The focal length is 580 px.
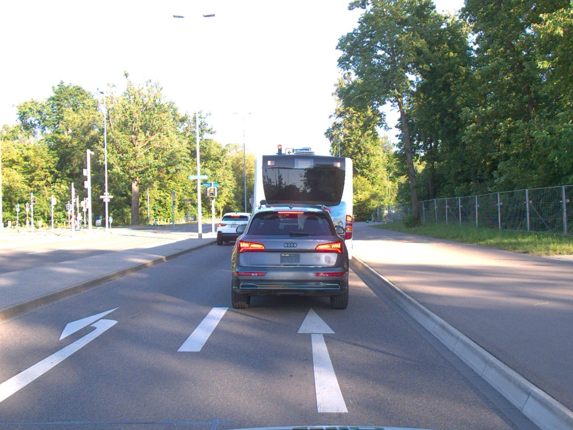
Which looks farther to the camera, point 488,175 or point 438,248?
point 488,175

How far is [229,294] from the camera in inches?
427

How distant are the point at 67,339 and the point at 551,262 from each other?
1115 cm

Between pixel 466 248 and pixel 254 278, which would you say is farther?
pixel 466 248

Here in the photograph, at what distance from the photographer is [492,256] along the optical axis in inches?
632

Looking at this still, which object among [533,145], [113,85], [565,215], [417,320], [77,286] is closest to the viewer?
[417,320]

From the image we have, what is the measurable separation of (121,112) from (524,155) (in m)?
51.9

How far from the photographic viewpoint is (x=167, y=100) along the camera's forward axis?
70172 mm

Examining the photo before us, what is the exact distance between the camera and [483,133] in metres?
31.5

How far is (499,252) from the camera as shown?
17.2 meters

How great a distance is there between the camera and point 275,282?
28.2 ft

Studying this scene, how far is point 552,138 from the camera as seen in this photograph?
73.8 feet

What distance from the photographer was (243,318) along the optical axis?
8490 millimetres

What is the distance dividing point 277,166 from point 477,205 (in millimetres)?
20724

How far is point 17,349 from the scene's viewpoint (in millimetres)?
6540

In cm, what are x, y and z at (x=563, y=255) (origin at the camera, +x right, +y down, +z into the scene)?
(754, 104, 1545)

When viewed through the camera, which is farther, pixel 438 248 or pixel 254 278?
pixel 438 248

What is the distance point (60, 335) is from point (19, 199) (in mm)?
81264

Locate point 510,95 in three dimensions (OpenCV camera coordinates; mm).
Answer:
(12084, -6126, 30789)

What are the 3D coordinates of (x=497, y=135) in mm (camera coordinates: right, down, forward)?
(13217, -4740, 35774)

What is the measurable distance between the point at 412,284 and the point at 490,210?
23.0 meters

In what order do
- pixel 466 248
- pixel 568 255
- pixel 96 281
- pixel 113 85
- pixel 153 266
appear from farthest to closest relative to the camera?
pixel 113 85, pixel 466 248, pixel 153 266, pixel 568 255, pixel 96 281

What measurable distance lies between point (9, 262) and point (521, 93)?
89.5 feet
